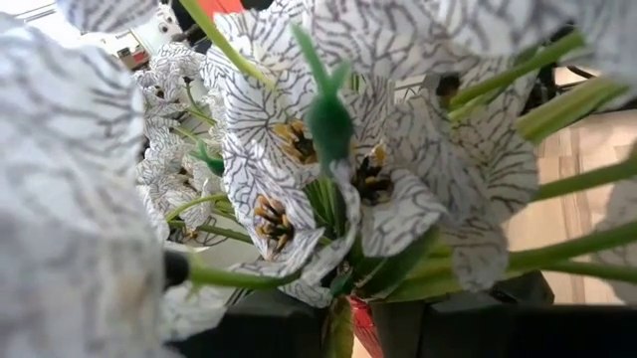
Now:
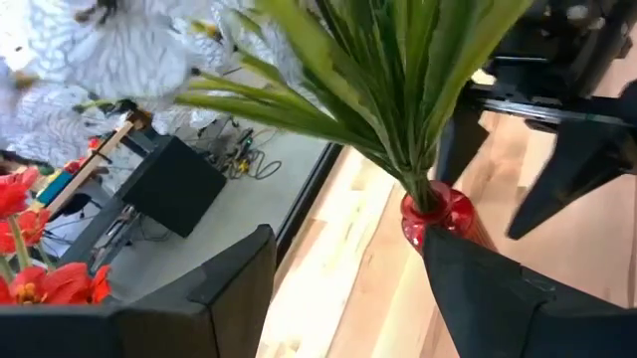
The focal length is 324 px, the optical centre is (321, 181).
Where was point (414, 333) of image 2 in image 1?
out of view
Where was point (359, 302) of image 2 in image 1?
out of view
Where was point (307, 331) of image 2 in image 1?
out of view
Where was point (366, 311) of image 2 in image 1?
out of view
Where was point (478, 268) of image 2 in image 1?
on the gripper
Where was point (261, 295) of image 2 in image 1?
on the gripper
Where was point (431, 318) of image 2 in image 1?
out of view
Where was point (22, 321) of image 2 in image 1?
on the gripper
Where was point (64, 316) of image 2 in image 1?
on the gripper
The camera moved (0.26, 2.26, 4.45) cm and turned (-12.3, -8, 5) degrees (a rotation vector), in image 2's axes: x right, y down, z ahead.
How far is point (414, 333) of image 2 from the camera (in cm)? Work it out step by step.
Match in image 1: out of view, so can't triangulate
Depth by eye ≈ 29.3 cm
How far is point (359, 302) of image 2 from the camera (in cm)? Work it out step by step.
Match in image 1: out of view, so can't triangulate
Depth by eye ≈ 34.5 cm
